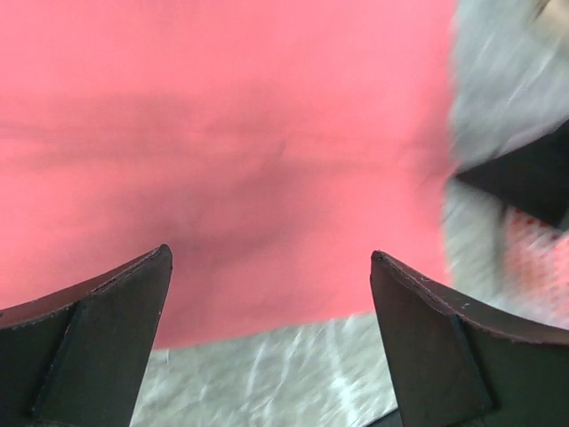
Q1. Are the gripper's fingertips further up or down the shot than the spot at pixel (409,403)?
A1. In the shot, the gripper's fingertips appear further up.

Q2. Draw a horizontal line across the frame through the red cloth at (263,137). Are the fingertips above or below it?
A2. The fingertips appear below the red cloth at (263,137) in the frame.

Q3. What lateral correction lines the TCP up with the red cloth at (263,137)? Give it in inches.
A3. Probably 0.4 in to the left.

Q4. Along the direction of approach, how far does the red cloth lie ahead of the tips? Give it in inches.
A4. 4.5 in from the fingertips.

